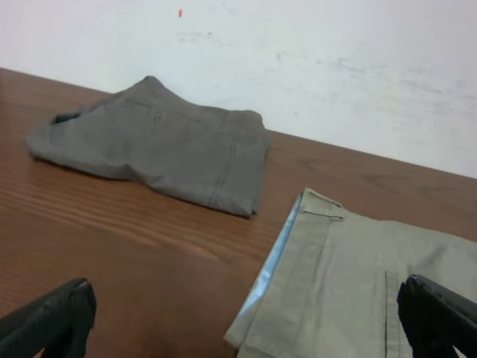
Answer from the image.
Prompt: Lateral offset direction of the folded grey-olive garment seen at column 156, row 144 relative to the TCP: left or right? Format: JSON
Response: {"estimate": "left"}

